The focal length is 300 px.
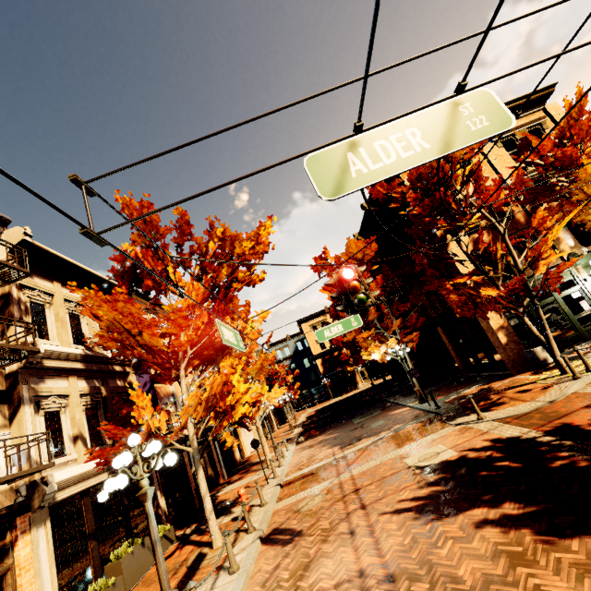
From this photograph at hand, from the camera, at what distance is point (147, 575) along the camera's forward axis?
9.06m

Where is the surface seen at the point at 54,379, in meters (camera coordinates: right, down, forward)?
(-7.73, 2.71, 9.46)

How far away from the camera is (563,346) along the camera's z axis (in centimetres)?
1443

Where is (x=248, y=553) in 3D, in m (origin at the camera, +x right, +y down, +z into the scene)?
(-1.20, 6.64, 7.60)

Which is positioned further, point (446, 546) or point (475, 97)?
point (446, 546)

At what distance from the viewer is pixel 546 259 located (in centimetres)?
1005

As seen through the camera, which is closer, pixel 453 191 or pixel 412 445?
pixel 412 445

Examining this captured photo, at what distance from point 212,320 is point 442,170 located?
11.1 meters

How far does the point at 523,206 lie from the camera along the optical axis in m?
16.5

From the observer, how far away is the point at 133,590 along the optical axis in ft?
27.7

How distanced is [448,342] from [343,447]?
1021cm

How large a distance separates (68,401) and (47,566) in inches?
169

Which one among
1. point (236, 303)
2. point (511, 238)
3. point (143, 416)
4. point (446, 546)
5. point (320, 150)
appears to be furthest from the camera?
point (236, 303)

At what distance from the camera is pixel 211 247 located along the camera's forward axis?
11.0 metres

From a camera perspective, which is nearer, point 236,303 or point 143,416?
point 143,416

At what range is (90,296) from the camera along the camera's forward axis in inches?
319

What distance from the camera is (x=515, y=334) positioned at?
14.6m

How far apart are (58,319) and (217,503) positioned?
10.8 m

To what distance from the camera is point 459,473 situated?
24.5 feet

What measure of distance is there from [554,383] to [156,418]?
13935 mm

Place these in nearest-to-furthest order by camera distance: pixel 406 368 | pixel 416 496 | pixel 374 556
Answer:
1. pixel 374 556
2. pixel 416 496
3. pixel 406 368

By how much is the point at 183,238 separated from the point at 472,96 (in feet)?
31.9

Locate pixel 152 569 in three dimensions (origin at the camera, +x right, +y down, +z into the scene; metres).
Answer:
(-4.53, 8.69, 9.38)
